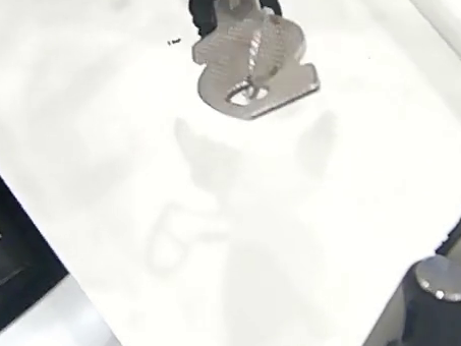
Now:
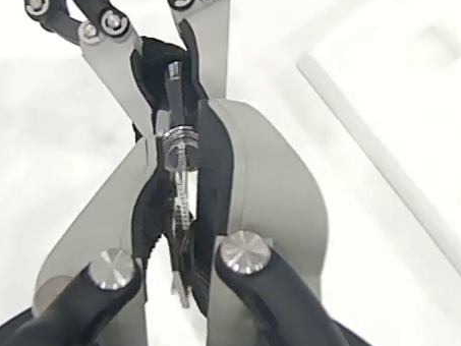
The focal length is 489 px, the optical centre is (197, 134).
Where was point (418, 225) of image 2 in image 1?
out of view
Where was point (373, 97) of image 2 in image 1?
out of view
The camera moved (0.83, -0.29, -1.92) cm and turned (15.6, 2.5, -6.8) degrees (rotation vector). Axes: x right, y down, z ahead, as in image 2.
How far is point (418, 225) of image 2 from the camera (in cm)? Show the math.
Same point in image 1: out of view, so can't triangulate
Estimated depth ≈ 44.2 cm
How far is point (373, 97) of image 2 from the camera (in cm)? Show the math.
Same point in image 1: out of view, so can't triangulate
Estimated depth ≈ 43.1 cm
